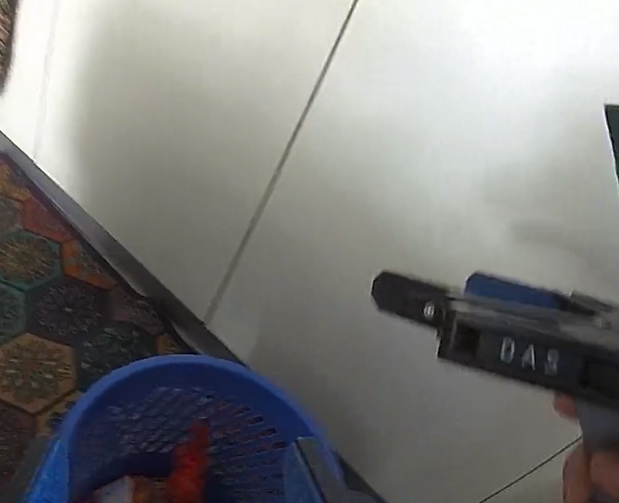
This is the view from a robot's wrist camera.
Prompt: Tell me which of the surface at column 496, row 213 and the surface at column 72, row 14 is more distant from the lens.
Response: The surface at column 72, row 14.

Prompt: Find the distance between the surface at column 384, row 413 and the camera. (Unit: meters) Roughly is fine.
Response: 0.52 m.

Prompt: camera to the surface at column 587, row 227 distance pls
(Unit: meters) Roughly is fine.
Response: 0.37 m.

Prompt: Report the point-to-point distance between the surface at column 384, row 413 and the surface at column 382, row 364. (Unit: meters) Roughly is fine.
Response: 0.06 m.

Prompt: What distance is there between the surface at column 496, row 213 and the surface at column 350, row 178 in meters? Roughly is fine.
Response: 0.14 m.

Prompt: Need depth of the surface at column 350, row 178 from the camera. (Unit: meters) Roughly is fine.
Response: 0.47 m.

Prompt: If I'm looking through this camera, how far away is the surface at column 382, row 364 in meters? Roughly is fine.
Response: 0.51 m.

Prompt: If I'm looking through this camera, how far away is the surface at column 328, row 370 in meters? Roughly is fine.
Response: 0.55 m.

